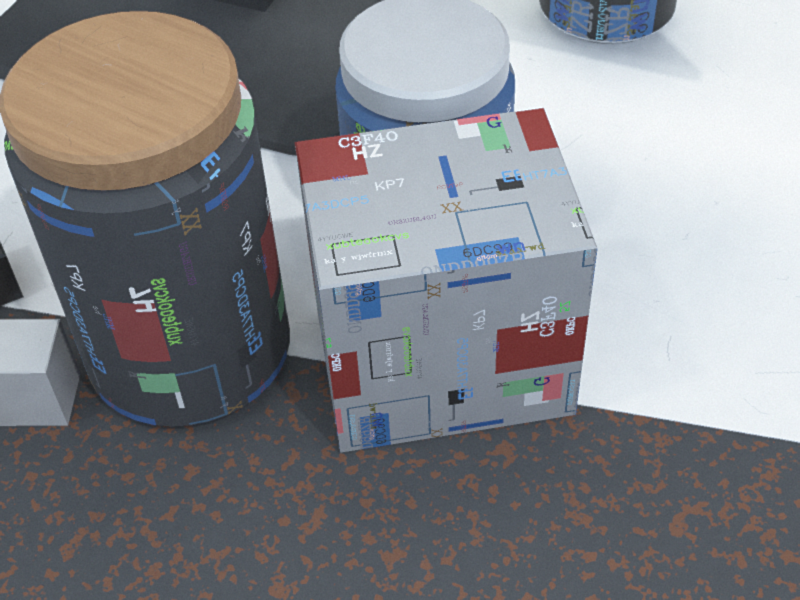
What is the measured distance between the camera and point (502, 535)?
0.45m

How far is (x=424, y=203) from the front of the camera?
0.43 m

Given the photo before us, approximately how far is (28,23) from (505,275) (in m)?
0.37

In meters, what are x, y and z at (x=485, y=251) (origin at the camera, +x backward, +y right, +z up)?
(-0.409, 0.029, 0.016)

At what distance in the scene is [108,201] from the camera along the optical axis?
1.276ft

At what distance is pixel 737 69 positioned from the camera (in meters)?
0.62

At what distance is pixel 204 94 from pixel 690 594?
0.802 ft

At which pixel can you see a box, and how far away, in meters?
[447,276], 0.408 meters

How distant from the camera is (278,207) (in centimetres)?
56.8

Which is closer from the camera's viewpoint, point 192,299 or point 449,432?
point 192,299

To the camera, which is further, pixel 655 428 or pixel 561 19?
pixel 561 19

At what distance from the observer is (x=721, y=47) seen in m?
0.63

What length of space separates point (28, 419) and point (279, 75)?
0.23 metres

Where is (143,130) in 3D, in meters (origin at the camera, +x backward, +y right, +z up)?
(-0.385, -0.082, 0.054)

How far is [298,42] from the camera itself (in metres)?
0.63

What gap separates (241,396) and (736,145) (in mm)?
274

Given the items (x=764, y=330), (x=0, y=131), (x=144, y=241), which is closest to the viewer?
(x=144, y=241)

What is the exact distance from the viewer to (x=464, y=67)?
0.46 m
